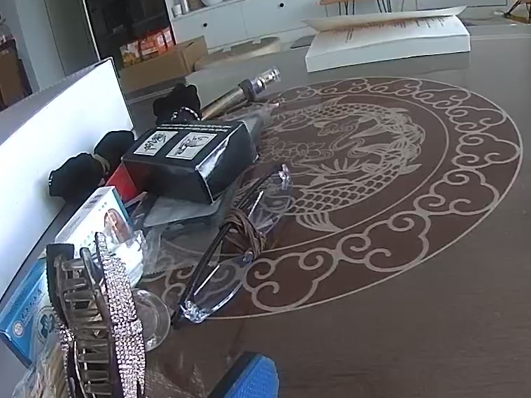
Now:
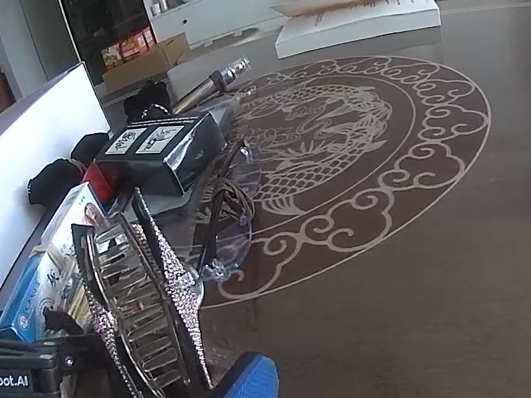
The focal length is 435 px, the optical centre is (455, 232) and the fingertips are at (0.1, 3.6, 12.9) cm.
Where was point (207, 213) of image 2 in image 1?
[237, 224]
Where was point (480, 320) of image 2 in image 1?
[512, 345]
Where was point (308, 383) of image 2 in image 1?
[335, 396]
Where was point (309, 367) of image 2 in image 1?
[341, 383]
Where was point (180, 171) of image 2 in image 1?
[210, 179]
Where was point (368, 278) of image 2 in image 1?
[405, 299]
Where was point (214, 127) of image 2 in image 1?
[247, 136]
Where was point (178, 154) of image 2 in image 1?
[210, 162]
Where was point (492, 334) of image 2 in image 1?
[519, 360]
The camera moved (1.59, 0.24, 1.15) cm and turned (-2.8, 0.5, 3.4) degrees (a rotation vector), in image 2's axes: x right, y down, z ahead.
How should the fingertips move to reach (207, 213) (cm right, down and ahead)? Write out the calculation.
Match in image 1: (237, 224)
Lens distortion: too large to triangulate
Estimated depth ≈ 25.5 cm
Right of the camera ≈ -16.5 cm
Down from the camera ≈ -1.2 cm
From the fingertips = (right, down, depth) - fingertips = (-16.5, -1.2, 25.5) - (0.1, 3.6, 12.9) = (-16.6, -4.8, 12.6) cm
If I closed now, would that point be between the fingertips? no
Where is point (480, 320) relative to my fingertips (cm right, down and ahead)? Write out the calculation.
Match in image 1: (512, 345)
Lens distortion: small
Without the rotation = (512, 345) rotated by (2.8, -0.5, -3.4) degrees = (513, 319)
Shift in x = 513 - 480 = 33 px
Pixels from centre = 513 - 455 = 58 px
Depth = (focal length * move right - pixels from centre * move ahead) / shift = (435 * 1.59 - 58 * 1.15) / 33 = (691.65 - 66.7) / 33 = 624.95 / 33 = 18.9 cm
Right of the camera = (x - centre x) * depth / focal length = (480 - 455) * 18.9 / 435 = 1.1 cm
Down from the camera = (y - centre y) * depth / focal length = (320 - 232) * 18.9 / 435 = 3.8 cm
From the fingertips = (right, down, depth) - fingertips = (1.1, 3.8, 18.9) - (0.1, 3.6, 12.9) = (1.0, 0.2, 6.0) cm
If I closed now, would that point be between the fingertips? no
